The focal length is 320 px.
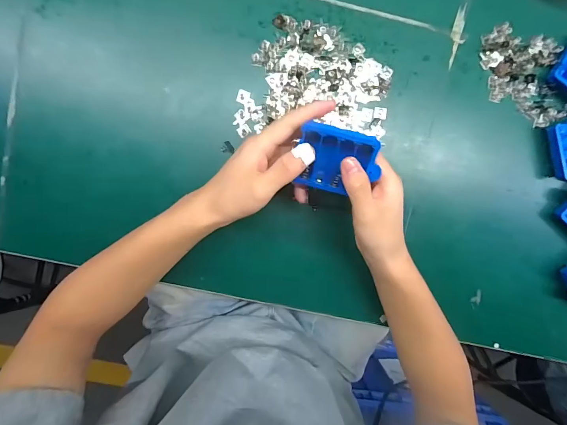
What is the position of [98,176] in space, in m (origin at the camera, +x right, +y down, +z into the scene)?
(-0.218, -0.043, 0.372)

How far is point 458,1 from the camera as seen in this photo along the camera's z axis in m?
0.375

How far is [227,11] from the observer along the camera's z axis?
0.355 meters

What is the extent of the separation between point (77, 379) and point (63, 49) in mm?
353

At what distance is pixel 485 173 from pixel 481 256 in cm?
10.7

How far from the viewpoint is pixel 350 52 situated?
370 millimetres

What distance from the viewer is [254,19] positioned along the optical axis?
359 millimetres

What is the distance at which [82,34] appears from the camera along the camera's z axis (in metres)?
0.355

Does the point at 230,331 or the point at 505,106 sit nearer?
the point at 505,106

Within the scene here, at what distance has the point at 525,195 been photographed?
1.347ft

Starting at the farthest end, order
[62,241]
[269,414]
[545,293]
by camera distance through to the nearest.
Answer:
[545,293] → [62,241] → [269,414]

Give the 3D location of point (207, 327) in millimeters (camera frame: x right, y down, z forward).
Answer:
(-118, 180, 492)

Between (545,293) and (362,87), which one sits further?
(545,293)

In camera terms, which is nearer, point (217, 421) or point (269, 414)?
point (217, 421)

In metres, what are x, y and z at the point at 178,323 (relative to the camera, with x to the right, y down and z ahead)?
(-0.166, 0.176, 0.498)

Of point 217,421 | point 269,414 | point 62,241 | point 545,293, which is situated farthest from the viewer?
point 545,293

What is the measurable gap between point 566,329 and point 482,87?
34.5 cm

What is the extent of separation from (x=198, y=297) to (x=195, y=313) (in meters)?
0.026

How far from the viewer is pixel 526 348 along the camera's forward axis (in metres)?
0.430

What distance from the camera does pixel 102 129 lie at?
0.367 m

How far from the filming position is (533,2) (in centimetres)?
38.9

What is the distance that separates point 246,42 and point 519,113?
34.4cm

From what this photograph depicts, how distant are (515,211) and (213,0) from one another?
17.77 inches
